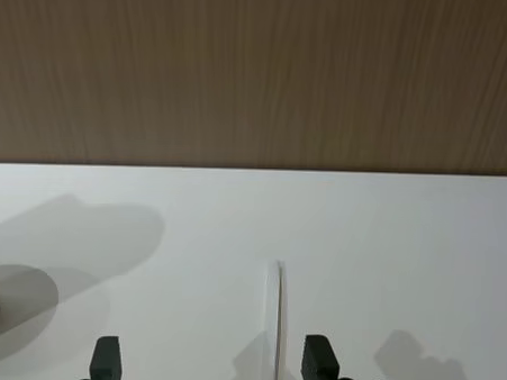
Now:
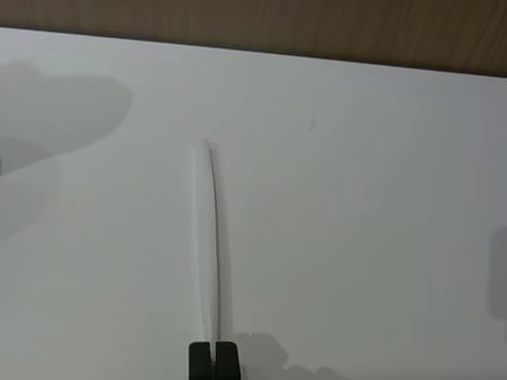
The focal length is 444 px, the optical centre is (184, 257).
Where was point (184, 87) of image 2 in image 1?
[210, 207]
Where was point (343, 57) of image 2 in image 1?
[347, 167]
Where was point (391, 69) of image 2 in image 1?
[392, 174]
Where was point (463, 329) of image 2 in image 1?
out of view
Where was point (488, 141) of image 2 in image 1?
[490, 235]
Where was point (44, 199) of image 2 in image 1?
[97, 323]
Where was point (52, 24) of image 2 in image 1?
[91, 159]
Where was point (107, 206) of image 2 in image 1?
[152, 325]
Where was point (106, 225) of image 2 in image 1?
[153, 344]
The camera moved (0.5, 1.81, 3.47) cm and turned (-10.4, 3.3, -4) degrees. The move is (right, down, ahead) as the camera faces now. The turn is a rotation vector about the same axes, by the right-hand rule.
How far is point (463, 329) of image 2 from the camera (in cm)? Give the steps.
In image 1: out of view, so can't triangulate
Depth ≈ 19.9 cm
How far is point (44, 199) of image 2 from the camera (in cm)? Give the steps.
In image 1: (97, 323)
Lens distortion: small
Without the rotation = (97, 323) rotated by (10.4, -3.3, 4) degrees = (69, 235)
Shift in y = 235 − 199 = 36 px
Pixels from centre = 235 − 257 = -22 px
Depth = (focal length × move down − pixels from centre × move ahead) / shift = (444 × 1.81 − (-22) × 3.47) / 36 = (803.64 − (-76.34)) / 36 = 879.98 / 36 = 24.4 cm
